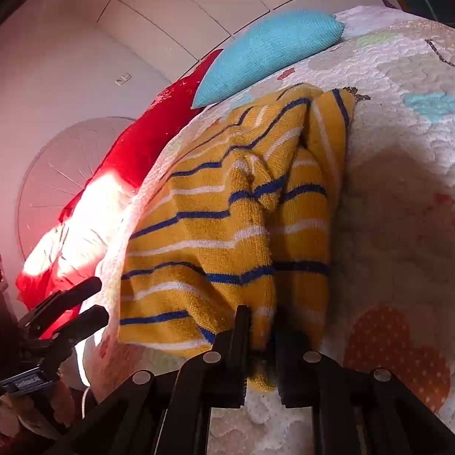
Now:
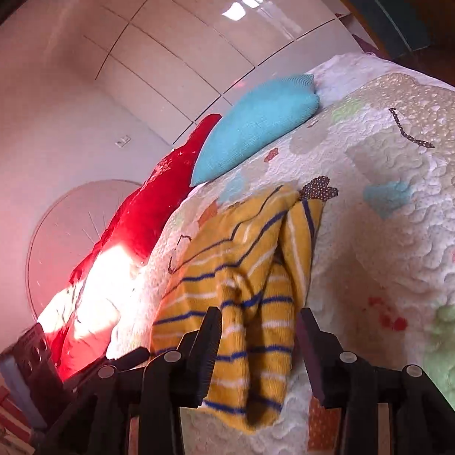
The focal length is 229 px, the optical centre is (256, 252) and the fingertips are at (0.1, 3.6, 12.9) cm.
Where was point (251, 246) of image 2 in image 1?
[268, 128]
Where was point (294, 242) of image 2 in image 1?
[323, 130]
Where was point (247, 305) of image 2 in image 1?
[265, 191]
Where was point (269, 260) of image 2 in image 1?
[294, 141]
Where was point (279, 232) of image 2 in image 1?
[304, 116]
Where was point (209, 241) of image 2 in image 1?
[209, 134]
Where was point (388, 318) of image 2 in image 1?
out of view
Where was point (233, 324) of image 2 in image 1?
[249, 226]
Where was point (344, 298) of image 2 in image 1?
[397, 194]
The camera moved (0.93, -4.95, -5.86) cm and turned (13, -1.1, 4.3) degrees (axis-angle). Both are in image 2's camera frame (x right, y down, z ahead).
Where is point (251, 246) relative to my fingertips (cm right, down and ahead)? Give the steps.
Match in image 1: (268, 128)
Lens distortion: too large to triangulate
Depth by eye ≈ 21.6 cm
Right of the camera = (x − centre x) × depth / focal length = (251 − 256) × 21.6 / 229 = -0.5 cm
Down from the camera = (y − centre y) × depth / focal length = (246 − 252) × 21.6 / 229 = -0.6 cm
Offset = (right, down, depth) − fingertips = (-0.5, -0.6, 21.6) − (0.1, 3.6, 12.9) = (-0.6, -4.2, 8.7) cm
Between the fingers? no
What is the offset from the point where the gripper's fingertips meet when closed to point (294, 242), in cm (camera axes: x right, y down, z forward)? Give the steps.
Match in image 1: (323, 130)
Lens distortion: too large to triangulate
Depth by eye ≈ 19.7 cm
Right of the camera = (x − centre x) × depth / focal length = (294 − 256) × 19.7 / 229 = 3.3 cm
Down from the camera = (y − centre y) × depth / focal length = (242 − 252) × 19.7 / 229 = -0.9 cm
Offset = (right, down, depth) − fingertips = (3.3, -0.9, 19.7) − (0.1, 3.6, 12.9) = (3.2, -4.5, 6.8) cm
Between the fingers? no
